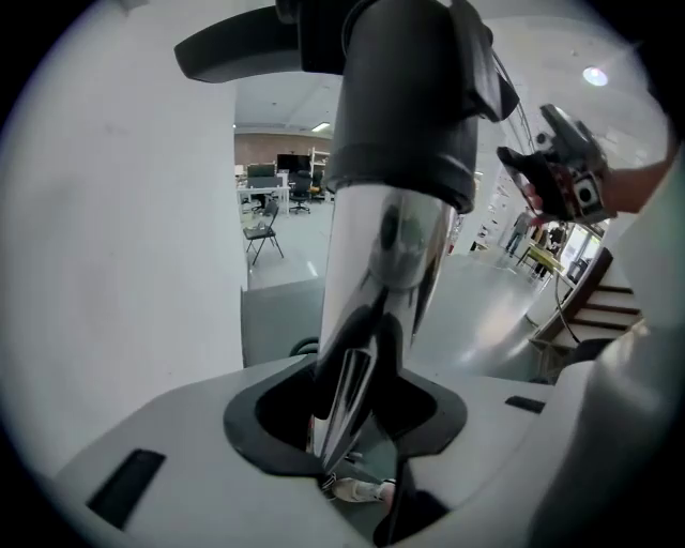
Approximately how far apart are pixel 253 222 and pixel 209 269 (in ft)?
10.382

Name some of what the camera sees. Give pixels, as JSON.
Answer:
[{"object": "shiny chrome wand", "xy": [384, 269]}, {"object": "dark grey collar", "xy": [407, 118]}]

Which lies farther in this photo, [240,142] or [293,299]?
[240,142]

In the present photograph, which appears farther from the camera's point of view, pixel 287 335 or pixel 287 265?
pixel 287 265

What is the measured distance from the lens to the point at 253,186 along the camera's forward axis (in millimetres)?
3027

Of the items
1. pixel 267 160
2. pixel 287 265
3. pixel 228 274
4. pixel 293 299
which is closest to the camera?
pixel 228 274

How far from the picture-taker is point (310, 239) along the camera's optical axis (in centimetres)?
302.2

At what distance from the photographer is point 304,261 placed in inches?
93.44

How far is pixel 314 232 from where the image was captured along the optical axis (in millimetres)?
3263

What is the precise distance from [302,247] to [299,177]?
281.2 centimetres

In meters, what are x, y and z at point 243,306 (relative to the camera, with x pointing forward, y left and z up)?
(1.197, 0.812, -0.252)

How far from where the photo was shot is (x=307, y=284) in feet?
5.225

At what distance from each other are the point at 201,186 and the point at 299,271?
1.677 metres

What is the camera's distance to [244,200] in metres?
3.620

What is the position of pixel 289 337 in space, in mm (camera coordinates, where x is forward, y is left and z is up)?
(1068, 372, -435)

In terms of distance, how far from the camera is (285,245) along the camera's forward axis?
2.673 meters

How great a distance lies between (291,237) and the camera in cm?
297.5

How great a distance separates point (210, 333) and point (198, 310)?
4.28 inches
